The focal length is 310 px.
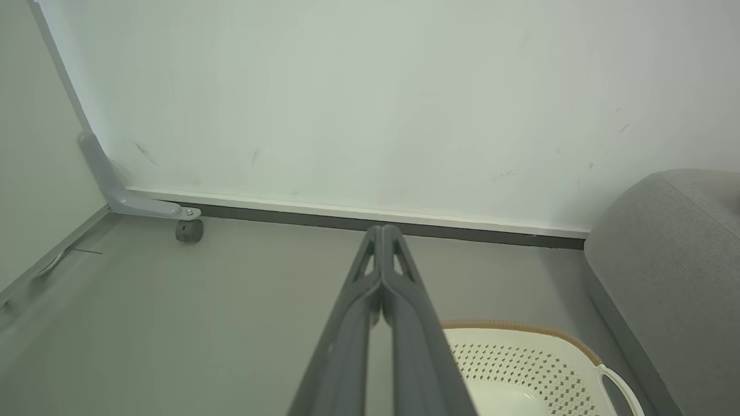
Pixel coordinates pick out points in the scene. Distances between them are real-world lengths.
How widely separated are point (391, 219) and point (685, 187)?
1.809 ft

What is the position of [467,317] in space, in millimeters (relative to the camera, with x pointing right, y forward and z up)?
(206, 614, -230)

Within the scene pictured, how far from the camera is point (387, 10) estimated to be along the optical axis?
52.4 cm

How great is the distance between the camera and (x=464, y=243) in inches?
30.73

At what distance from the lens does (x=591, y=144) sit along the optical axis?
63.1cm

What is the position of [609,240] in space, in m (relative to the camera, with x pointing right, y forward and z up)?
(0.471, 0.566, -0.062)

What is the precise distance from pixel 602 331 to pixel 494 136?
470 millimetres

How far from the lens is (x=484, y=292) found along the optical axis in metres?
0.67

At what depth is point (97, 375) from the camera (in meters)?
0.47

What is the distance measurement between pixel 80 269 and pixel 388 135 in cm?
71.6

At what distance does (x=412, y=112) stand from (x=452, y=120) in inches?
3.26

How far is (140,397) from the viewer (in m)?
0.45

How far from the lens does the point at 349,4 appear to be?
20.58 inches

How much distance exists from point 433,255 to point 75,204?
778 millimetres

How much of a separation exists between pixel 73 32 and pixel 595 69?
98.0cm

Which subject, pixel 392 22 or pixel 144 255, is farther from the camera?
pixel 144 255

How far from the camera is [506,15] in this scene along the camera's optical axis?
1.694 ft

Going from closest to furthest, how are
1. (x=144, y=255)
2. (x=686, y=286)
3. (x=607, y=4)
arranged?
(x=686, y=286) < (x=607, y=4) < (x=144, y=255)

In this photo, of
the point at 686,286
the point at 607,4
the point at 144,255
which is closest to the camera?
the point at 686,286

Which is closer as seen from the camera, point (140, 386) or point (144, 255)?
point (140, 386)

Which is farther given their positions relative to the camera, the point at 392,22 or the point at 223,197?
the point at 223,197

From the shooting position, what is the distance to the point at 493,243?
0.79m

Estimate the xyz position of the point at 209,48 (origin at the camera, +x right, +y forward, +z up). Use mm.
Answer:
(-294, 571, 294)
